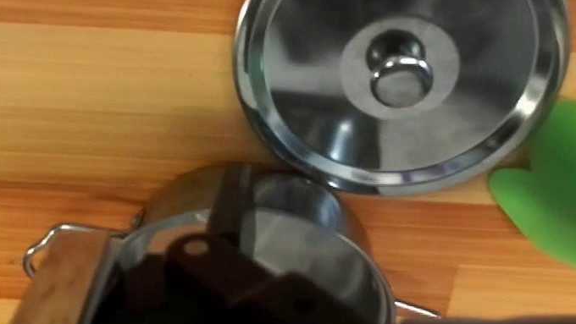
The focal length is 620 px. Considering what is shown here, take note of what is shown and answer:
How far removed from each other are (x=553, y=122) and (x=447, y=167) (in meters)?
0.036

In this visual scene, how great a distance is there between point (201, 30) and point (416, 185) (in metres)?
0.087

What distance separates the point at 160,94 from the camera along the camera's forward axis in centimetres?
19.5

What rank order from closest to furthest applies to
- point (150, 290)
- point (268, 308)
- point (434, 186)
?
point (268, 308)
point (150, 290)
point (434, 186)

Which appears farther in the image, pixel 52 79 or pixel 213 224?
pixel 52 79

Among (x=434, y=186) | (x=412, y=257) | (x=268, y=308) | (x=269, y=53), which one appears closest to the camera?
(x=268, y=308)

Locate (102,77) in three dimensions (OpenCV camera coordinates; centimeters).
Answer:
(-5.7, -2.6, 19.2)

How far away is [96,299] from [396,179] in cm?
12.6

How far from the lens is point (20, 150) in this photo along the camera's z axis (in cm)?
21.1

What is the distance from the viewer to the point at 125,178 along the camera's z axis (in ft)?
0.710

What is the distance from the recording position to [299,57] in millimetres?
183

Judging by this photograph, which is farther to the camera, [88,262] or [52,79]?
[52,79]

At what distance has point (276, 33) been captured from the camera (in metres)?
0.179

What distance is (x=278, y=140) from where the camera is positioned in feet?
0.655

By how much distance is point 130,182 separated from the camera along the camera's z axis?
0.713ft

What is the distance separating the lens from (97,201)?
0.223m

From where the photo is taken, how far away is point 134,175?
216 millimetres

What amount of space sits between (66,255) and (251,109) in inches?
3.61

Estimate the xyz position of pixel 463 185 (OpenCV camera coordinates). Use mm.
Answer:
(60, 8, 211)

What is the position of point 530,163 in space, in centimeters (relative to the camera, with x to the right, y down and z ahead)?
(7.9, 0.1, 19.9)

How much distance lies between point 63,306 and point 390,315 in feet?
0.431

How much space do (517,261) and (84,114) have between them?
163 mm

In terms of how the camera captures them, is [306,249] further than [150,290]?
Yes
